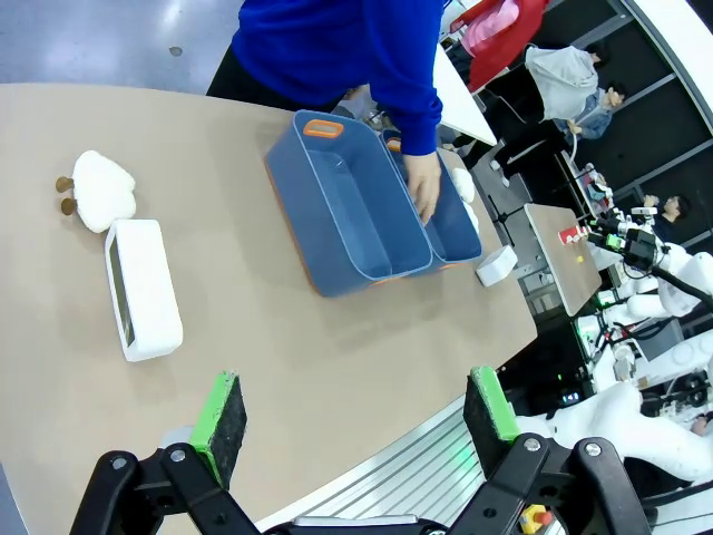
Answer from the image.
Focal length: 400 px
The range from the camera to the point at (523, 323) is 103cm.
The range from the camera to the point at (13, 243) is 31cm.
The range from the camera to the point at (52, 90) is 39cm.
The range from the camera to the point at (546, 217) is 215cm.
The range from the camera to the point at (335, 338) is 58cm.
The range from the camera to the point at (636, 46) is 361cm.
